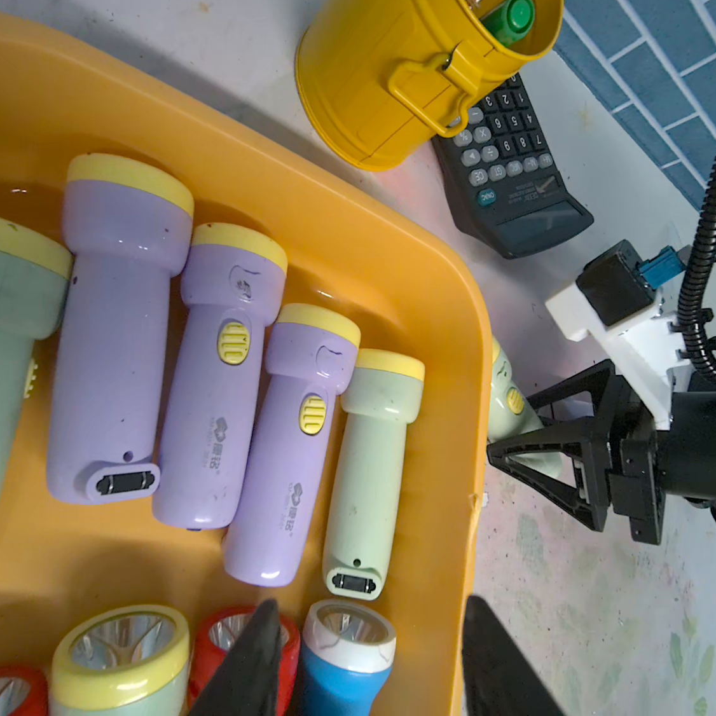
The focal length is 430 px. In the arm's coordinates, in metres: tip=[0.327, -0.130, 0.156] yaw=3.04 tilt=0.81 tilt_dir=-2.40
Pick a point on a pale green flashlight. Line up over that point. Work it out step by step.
Pale green flashlight: at (505, 389)
Where the gripper would land: (230, 512)
Error right in the picture ~ 0.174 m
Error up in the picture ~ 0.051 m
Picture right, in the arm's axes = (cos(yaw), sin(yaw)) = (cos(3.04), sin(3.04)) = (-0.995, 0.101)
Picture up, in the arm's axes = (-sin(yaw), cos(yaw)) = (-0.101, -0.995)
Move = error right * picture right + error up * picture up = 0.174 * (-0.995, 0.101) + 0.051 * (-0.101, -0.995) = (-0.178, -0.033) m
Goal = tip + move = (0.327, -0.130) + (-0.178, -0.033) = (0.149, -0.163) m
Distance to move = sqrt((-0.178)**2 + (-0.033)**2) = 0.181 m
Lined up to begin with (within 0.02 m)? 0.181 >= 0.02, so no
